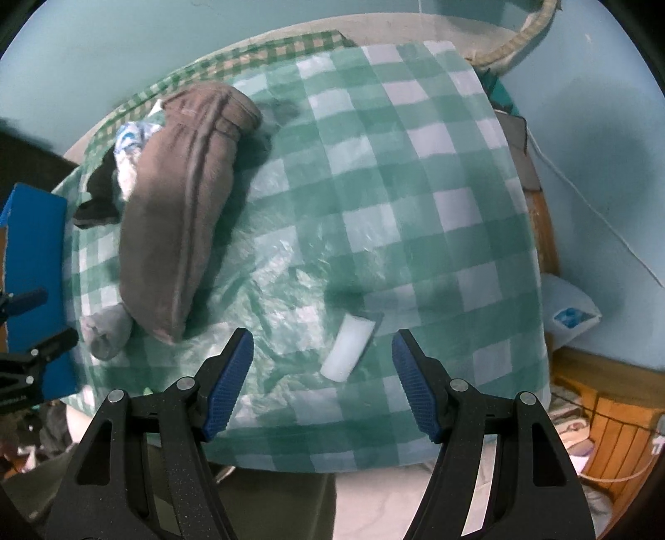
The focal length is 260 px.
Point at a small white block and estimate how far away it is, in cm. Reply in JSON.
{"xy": [347, 349], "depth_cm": 16.3}
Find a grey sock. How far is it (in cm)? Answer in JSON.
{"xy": [106, 328], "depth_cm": 16.6}
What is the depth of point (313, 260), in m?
0.180
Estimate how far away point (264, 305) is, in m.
0.183
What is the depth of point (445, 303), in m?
0.165
